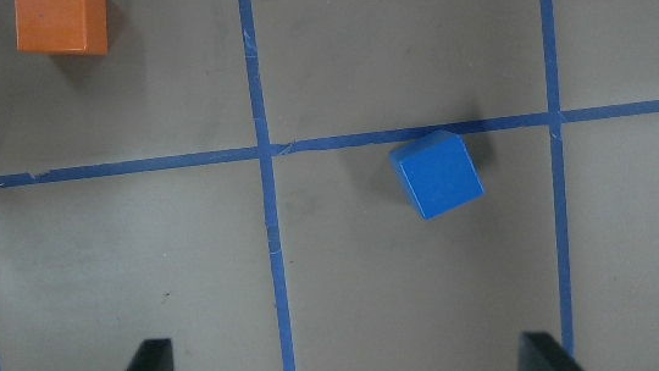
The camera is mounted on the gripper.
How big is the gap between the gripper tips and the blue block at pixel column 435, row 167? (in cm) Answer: 26.8
